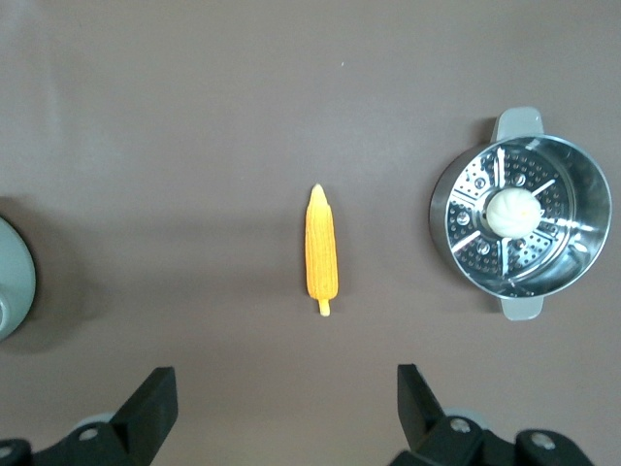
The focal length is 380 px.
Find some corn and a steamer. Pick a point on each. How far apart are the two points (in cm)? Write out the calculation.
Corn: pixel (322, 256), depth ≈ 57.9 cm
Steamer: pixel (572, 194), depth ≈ 57.8 cm
Gap in the image plane ≈ 40.1 cm
Depth gap = 57.9 − 57.8 = 0.1 cm
Total distance = √(gap in the image plane² + depth gap²) = √(40.1² + 0.1²) = 40.1 cm
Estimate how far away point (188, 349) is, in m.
0.64
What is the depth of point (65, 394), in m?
0.66
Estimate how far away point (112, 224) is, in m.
0.61
